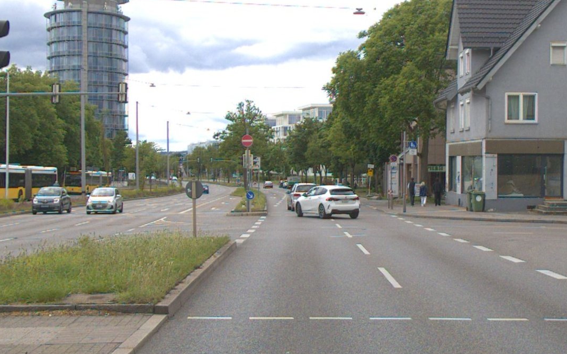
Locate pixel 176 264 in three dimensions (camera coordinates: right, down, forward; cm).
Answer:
(-161, 126, 1303)

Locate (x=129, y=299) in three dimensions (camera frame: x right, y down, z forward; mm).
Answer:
(-1770, 1352, 9954)

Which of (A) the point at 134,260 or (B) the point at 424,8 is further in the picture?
(B) the point at 424,8

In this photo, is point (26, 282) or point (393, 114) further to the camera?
point (393, 114)

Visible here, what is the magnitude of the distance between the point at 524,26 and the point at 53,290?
38594 mm

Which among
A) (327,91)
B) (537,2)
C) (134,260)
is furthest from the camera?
(327,91)

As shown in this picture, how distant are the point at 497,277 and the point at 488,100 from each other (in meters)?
30.2

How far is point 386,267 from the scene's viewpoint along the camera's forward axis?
51.8ft

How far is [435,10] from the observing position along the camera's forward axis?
61.5 m

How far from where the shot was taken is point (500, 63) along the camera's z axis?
4280 centimetres

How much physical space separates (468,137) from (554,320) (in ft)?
128

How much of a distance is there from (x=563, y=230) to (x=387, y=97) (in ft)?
95.1

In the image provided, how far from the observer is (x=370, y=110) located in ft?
199

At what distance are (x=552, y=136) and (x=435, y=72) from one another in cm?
1721

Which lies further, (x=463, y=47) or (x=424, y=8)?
(x=424, y=8)

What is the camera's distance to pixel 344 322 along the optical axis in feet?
31.5

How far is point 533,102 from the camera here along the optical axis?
43.6 meters

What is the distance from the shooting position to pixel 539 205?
1707 inches

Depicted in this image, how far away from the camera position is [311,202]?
132 feet

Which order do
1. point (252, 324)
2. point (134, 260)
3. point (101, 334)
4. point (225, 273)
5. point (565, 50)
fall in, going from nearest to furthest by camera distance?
point (101, 334) < point (252, 324) < point (134, 260) < point (225, 273) < point (565, 50)

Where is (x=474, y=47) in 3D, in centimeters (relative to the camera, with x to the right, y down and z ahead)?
(1034, -671, 4589)

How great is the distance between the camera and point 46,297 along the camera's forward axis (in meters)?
10.1

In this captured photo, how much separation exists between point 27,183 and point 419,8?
3860cm
